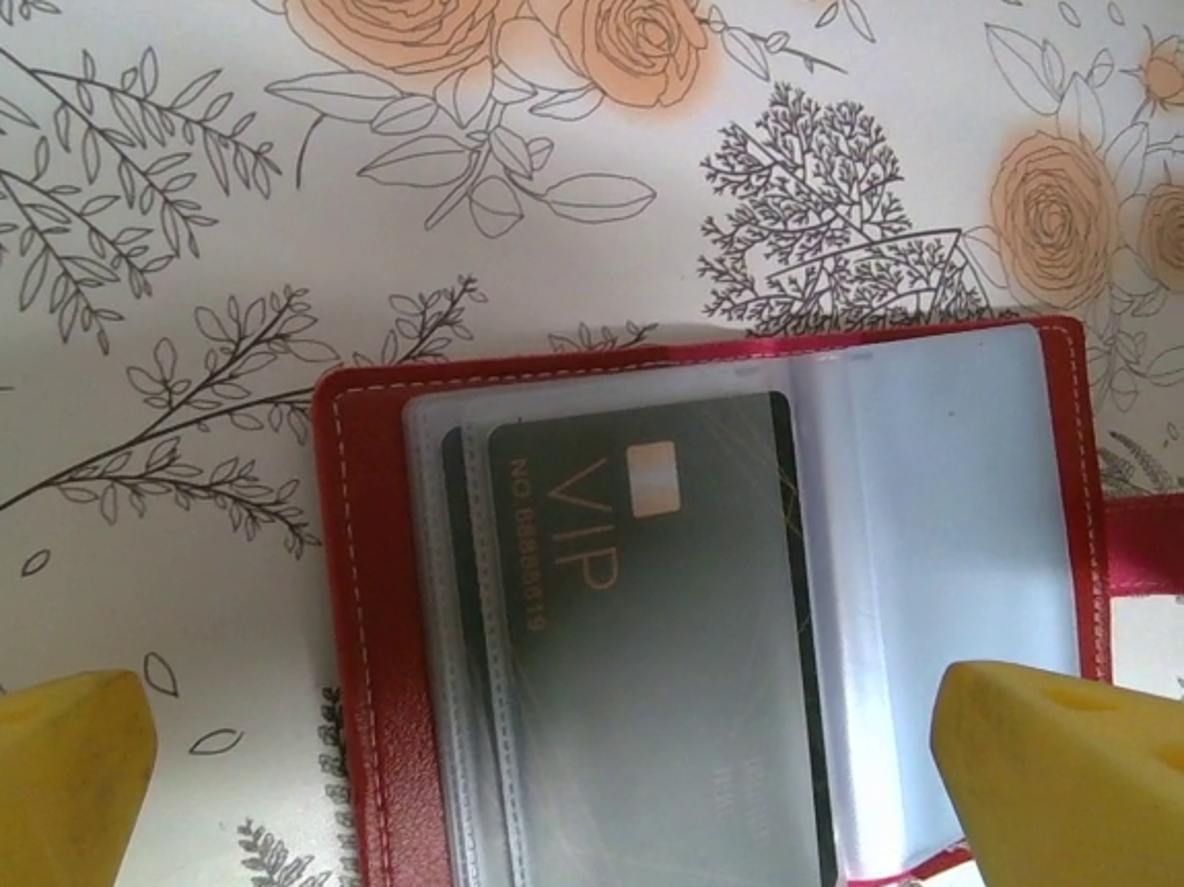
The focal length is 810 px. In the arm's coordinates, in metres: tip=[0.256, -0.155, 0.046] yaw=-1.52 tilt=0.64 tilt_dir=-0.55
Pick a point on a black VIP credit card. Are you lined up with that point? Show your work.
Black VIP credit card: at (659, 634)
Going straight down, the gripper lands at: (485, 658)
Gap right in the image ≈ 0.028 m
Gap up in the image ≈ 0.002 m
Image right, in the arm's axes = (cos(yaw), sin(yaw)) = (cos(-1.52), sin(-1.52)) = (0.051, -0.999)
Image up, in the arm's axes = (-sin(yaw), cos(yaw)) = (0.999, 0.051)
Move = gap right * image right + gap up * image up = 0.028 * (0.051, -0.999) + 0.002 * (0.999, 0.051) = (0.003, -0.028) m
Goal = tip + move = (0.256, -0.155) + (0.003, -0.028) = (0.259, -0.183) m
Length of the move = sqrt(0.003^2 + (-0.028)^2) = 0.028 m
Lined up (within 0.02 m)? 0.028 >= 0.02, so no
